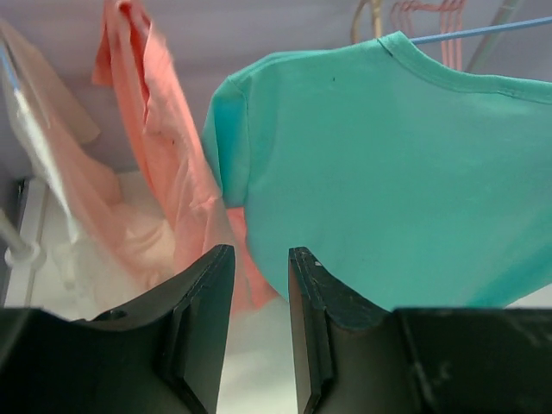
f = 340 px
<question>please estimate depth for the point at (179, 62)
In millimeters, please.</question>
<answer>around 662 millimeters</answer>
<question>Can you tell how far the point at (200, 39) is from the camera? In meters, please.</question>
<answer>around 0.639 meters</answer>
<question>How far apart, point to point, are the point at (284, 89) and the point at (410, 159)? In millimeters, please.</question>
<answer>around 132 millimeters</answer>
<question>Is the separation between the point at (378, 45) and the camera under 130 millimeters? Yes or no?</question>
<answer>no</answer>
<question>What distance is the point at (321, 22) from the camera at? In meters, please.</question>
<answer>around 0.682 meters</answer>
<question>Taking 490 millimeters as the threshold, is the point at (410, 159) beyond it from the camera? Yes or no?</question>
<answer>no</answer>
